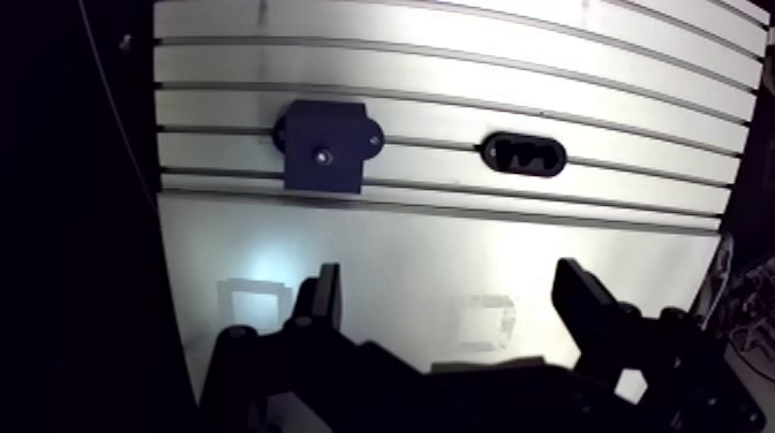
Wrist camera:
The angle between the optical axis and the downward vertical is 23°.
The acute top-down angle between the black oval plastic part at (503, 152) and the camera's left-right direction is 4°.
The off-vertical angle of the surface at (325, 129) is 90°.
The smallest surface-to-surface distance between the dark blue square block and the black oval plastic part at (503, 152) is 106 millimeters.
